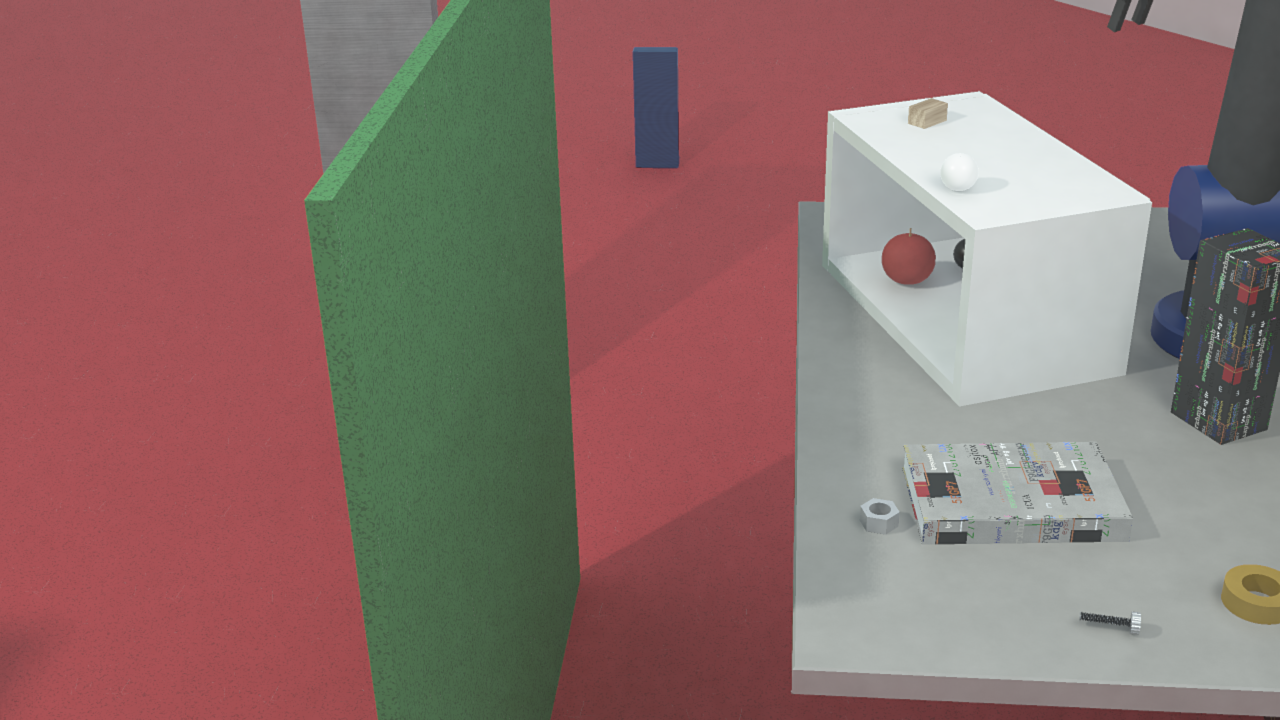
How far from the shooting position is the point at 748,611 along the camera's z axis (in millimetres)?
2404

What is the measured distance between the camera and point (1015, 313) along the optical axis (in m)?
1.585

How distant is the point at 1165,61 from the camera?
4.723m

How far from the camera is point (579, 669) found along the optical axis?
2.293 meters

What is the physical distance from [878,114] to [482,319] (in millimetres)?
555

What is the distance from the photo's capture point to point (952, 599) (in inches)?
52.55

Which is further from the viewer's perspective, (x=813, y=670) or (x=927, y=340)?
(x=927, y=340)

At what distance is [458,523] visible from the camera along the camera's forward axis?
60.44 inches

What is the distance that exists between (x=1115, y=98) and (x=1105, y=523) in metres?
3.325

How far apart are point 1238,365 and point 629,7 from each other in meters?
4.131

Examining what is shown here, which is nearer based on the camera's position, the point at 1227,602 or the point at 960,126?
the point at 1227,602

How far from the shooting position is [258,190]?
3.978 metres

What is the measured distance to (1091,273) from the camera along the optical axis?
159.1 centimetres

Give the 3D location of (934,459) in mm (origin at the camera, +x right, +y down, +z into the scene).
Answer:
(288, 97, 1483)

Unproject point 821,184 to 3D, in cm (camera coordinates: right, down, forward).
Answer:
(47.0, -45.5, 392.4)

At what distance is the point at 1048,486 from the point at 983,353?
20.6 cm

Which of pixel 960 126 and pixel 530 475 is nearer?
pixel 960 126
